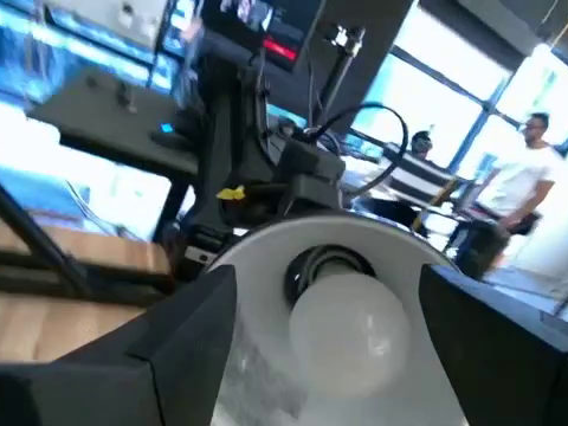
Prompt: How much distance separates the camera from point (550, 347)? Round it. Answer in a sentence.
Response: Point (550, 347) is at a depth of 2 in.

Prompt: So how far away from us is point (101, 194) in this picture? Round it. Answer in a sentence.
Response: From where the picture was taken, point (101, 194) is about 90 in away.

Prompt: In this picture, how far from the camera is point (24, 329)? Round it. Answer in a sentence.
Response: From the viewpoint of this photo, point (24, 329) is 18 in away.

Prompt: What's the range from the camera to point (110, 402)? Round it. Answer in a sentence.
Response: The distance between the camera and point (110, 402) comes out to 2 in.

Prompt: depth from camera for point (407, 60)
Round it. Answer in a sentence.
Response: The depth at point (407, 60) is 130 in.

